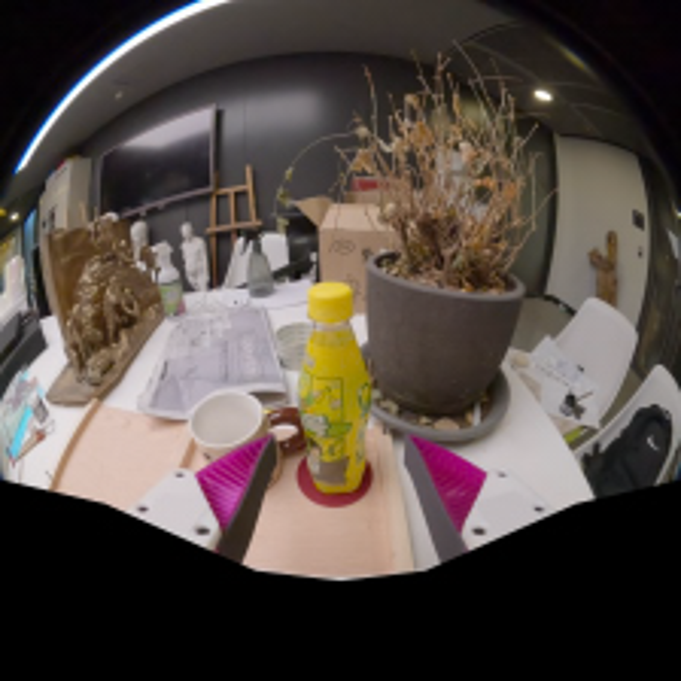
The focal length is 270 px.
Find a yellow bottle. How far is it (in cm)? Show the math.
Pixel: (335, 390)
Endpoints: (299, 387), (369, 387)
Size in the image = 369 - 299 = 70 px
Real size ≈ 5.3 cm
Distance = focal length * real size / size in the image = 270 * 5.3 / 70 = 20.4 cm
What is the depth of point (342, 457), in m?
0.223
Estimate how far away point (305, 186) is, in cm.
199.8
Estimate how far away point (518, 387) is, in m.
0.415
